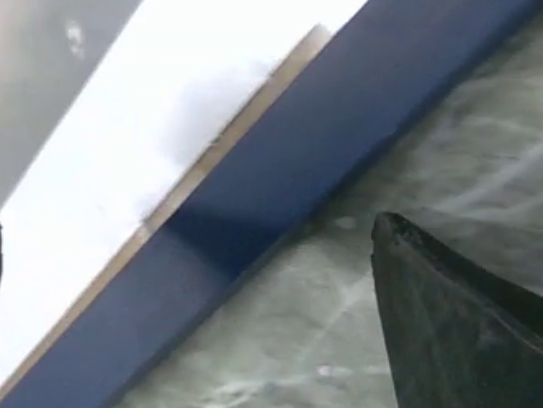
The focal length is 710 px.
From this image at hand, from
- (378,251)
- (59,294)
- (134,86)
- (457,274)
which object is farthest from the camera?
(59,294)

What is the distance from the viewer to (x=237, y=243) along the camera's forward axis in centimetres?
17.0

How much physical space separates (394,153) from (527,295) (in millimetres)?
55

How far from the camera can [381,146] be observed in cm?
14.8

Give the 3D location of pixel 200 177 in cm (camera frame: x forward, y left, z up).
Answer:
(17.2, 1.8, 0.7)

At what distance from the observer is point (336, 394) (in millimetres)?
171

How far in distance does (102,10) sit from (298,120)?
0.204 ft

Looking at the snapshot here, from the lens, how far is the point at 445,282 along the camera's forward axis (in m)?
0.11

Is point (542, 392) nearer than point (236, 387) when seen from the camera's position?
Yes

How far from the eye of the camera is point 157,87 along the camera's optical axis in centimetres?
17.3

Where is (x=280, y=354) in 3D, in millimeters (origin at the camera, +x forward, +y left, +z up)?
(176, -2, -36)

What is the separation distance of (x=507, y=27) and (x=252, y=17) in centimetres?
5.4

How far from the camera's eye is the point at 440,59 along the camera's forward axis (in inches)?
5.42

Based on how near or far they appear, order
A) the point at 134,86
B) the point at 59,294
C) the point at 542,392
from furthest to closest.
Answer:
the point at 59,294
the point at 134,86
the point at 542,392

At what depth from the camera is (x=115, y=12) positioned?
17.5cm

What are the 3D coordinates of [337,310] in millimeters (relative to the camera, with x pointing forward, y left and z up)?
(165, -15, -24)

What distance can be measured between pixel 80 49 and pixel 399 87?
8.8 centimetres

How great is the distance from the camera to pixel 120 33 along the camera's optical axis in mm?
175

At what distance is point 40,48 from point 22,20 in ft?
0.03

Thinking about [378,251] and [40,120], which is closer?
[378,251]

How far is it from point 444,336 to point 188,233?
8.3 centimetres

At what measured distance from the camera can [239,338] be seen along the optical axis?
181mm

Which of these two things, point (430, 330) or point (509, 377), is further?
point (430, 330)
